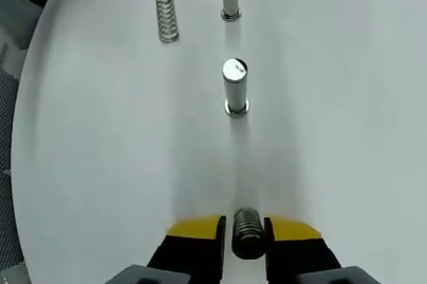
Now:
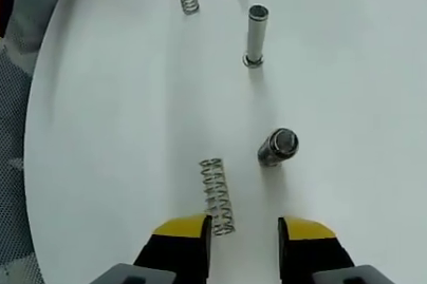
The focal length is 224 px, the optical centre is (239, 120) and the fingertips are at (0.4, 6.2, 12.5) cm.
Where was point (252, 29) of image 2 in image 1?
[230, 87]
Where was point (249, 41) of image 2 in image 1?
[230, 94]
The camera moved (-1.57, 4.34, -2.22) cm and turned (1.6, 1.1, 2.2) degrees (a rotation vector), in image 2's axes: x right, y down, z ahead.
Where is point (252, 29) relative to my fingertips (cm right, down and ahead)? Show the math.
Same point in image 1: (230, 87)
Lens distortion: too large to triangulate
Estimated depth ≈ 13.2 cm
Right of the camera ≈ 0.8 cm
Down from the camera ≈ -5.7 cm
From the fingertips = (right, down, depth) − fingertips = (0.8, -5.7, 13.2) − (0.4, 6.2, 12.5) = (0.4, -11.9, 0.7) cm
Would closing now pinch that exact spot? no
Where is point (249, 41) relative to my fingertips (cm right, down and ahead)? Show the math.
Same point in image 1: (230, 94)
Lens distortion: small
Without the rotation = (230, 94) rotated by (-1.6, -1.1, -2.2) degrees = (225, 101)
Disparity in y = 101 − 41 = 60 px
Pixels from centre = 101 − 120 = -19 px
Depth = (focal length × move down − pixels from centre × move ahead) ÷ disparity = (224 × 4.34 − (-19) × (-2.22)) ÷ 60 = (972.16 − 42.18) ÷ 60 = 929.98 ÷ 60 = 15.5 cm
Right of the camera ≈ 0.7 cm
Down from the camera ≈ -5.7 cm
From the fingertips = (right, down, depth) − fingertips = (0.7, -5.7, 15.5) − (0.4, 6.2, 12.5) = (0.3, -11.9, 3.0) cm
Would closing now pinch that exact spot? no
